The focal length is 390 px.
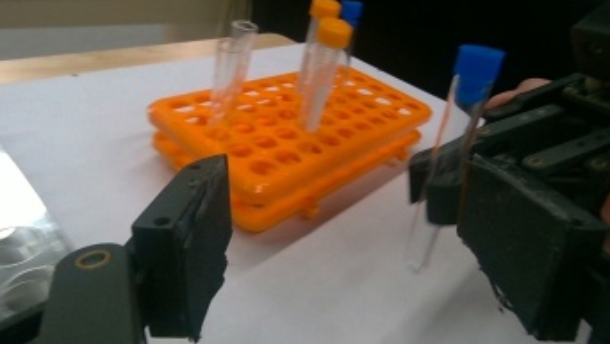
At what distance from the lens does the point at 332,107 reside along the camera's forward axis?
0.339 meters

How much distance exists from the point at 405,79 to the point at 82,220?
3.804ft

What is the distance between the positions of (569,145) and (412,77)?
1.122 m

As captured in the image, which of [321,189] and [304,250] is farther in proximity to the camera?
[321,189]

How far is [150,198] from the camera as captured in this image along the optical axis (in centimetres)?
27.0

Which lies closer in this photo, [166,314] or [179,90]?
[166,314]

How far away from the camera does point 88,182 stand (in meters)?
0.270

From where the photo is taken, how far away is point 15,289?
0.394 feet

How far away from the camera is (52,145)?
29.5 cm

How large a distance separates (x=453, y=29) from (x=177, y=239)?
47.02 inches

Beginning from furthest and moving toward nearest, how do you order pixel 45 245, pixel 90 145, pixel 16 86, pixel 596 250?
pixel 16 86 > pixel 90 145 > pixel 45 245 > pixel 596 250

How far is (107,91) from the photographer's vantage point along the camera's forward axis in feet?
1.239

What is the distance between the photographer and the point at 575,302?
7.1 cm

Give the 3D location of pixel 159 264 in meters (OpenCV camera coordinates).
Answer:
(-0.028, 0.018, 0.073)

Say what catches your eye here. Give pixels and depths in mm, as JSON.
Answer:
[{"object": "tube", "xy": [450, 150], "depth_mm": 160}, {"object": "orange rack", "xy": [286, 157], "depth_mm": 265}]

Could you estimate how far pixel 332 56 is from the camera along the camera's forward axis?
0.251m

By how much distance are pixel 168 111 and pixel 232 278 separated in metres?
0.128

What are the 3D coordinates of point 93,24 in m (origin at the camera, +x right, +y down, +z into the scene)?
(-0.823, -0.577, 1.507)
